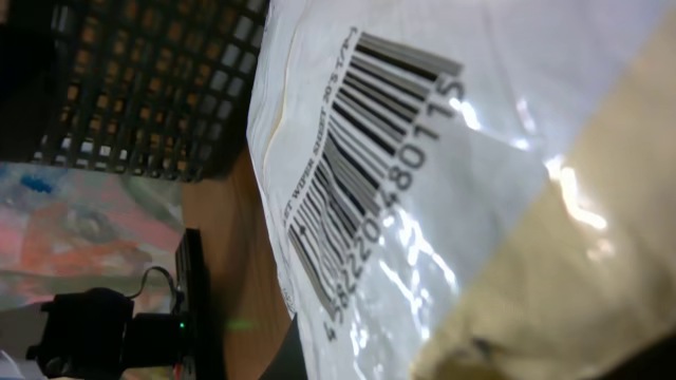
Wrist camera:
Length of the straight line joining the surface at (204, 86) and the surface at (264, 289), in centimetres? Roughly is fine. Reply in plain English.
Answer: A string stretched from the surface at (204, 86) to the surface at (264, 289) would measure 26 cm.
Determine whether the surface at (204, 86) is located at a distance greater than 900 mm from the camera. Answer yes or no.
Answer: no
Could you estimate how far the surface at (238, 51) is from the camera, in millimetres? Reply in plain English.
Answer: Along the camera's viewing axis, the surface at (238, 51) is 416 mm out.
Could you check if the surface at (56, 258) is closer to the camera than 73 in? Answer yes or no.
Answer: yes
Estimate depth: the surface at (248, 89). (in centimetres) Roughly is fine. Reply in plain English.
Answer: From the lens, the surface at (248, 89) is about 46 cm away.
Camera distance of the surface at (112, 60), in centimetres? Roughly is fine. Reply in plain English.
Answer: The surface at (112, 60) lies at roughly 37 cm from the camera.
